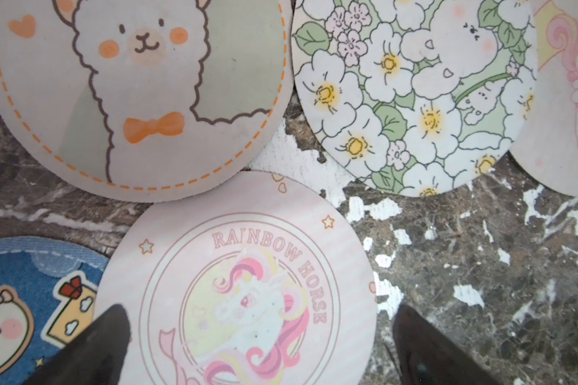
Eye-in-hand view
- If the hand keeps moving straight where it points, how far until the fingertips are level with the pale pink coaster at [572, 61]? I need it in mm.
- roughly 150 mm
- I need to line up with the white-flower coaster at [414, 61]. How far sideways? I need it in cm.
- right by 10.4 cm
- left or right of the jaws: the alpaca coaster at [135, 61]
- left
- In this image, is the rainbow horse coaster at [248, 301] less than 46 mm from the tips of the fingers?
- no
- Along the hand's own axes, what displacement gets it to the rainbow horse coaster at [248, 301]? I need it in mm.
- left by 9 mm / down by 64 mm / forward by 56 mm
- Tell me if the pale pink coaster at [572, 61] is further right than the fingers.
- yes
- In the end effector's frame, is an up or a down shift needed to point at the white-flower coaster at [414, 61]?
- up
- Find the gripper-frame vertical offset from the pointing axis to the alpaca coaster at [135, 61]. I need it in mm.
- up by 66 mm
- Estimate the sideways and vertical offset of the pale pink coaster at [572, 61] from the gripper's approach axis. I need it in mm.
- right by 231 mm / up by 61 mm
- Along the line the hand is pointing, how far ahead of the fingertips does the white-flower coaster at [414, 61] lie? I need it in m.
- roughly 0.134 m
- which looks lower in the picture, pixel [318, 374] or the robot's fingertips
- pixel [318, 374]
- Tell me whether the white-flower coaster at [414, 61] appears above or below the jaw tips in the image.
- above
